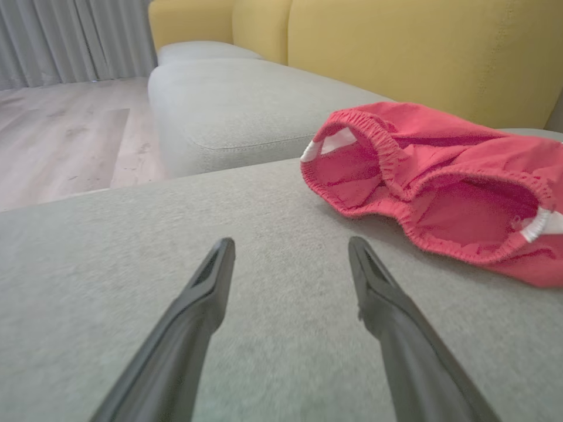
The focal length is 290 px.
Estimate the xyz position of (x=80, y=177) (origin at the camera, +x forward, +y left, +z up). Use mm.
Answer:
(1146, 794, 133)

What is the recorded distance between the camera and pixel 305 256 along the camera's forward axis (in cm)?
18.7

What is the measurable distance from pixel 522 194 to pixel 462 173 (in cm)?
4.0

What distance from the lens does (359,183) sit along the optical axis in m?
0.236

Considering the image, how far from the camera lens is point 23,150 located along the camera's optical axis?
1391mm

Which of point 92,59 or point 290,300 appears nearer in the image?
point 290,300

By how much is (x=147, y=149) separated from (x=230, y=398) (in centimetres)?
144.6

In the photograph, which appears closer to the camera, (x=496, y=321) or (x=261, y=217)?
(x=496, y=321)

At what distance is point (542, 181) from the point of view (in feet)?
0.488

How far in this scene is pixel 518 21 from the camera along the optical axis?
0.528m

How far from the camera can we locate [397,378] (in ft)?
0.216

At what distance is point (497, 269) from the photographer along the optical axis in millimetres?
166

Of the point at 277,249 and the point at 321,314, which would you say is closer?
the point at 321,314

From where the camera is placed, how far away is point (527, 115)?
657 millimetres

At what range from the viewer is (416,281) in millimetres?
167

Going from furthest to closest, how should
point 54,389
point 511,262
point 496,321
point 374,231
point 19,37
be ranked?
point 19,37, point 374,231, point 511,262, point 496,321, point 54,389

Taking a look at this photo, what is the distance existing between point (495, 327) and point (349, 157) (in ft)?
0.503

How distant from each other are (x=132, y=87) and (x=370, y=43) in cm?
241.9

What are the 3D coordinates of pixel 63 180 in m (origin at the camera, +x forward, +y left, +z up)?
(1.129, 0.851, 0.118)

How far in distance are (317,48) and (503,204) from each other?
3.938 feet

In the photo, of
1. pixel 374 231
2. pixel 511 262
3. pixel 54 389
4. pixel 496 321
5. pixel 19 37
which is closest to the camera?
pixel 54 389

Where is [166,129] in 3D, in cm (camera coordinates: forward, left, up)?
(70.5, 27.6, 19.7)

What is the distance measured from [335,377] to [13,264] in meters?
0.220
